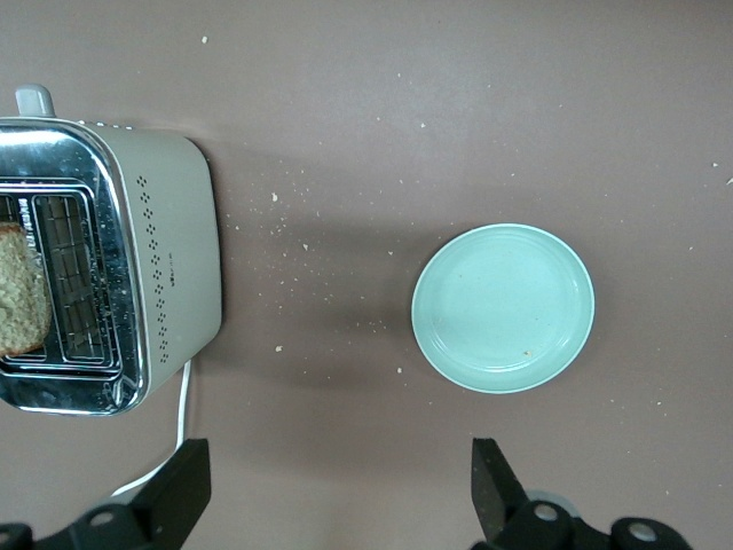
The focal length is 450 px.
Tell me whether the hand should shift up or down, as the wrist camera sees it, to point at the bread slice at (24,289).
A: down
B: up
B

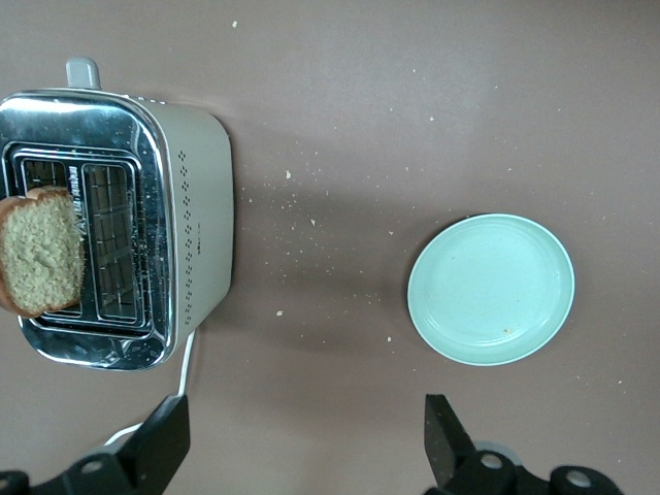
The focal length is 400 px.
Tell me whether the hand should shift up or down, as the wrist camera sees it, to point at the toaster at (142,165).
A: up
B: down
A

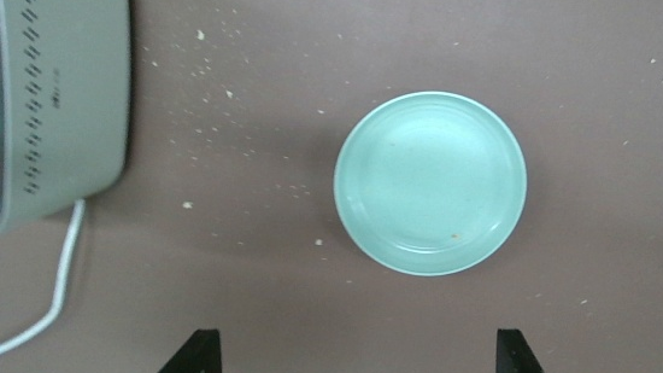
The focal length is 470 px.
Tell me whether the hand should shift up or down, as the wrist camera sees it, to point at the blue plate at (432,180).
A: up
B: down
A

